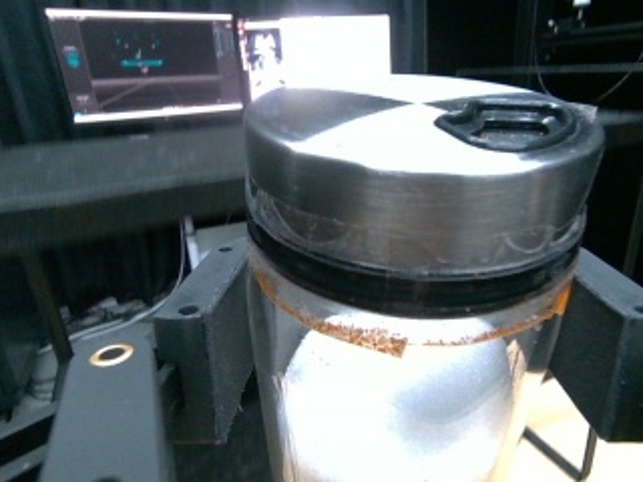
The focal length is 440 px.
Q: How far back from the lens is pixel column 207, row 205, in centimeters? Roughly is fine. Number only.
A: 18
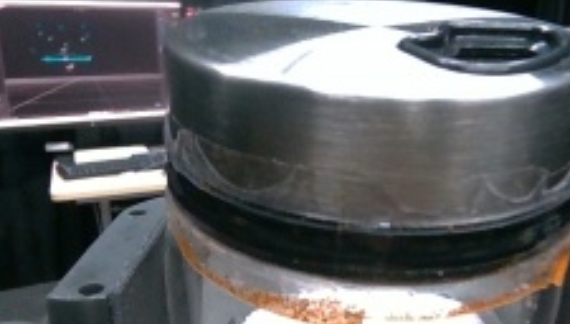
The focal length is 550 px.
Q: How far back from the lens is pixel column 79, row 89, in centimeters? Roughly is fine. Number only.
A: 182
